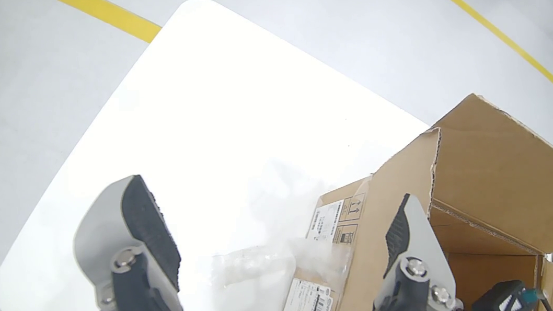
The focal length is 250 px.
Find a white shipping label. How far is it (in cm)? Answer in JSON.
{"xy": [326, 217], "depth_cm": 37.6}
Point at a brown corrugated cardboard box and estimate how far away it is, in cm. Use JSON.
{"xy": [503, 199], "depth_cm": 26.7}
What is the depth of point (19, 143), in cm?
83.6
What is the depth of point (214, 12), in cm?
45.9
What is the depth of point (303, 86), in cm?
47.8
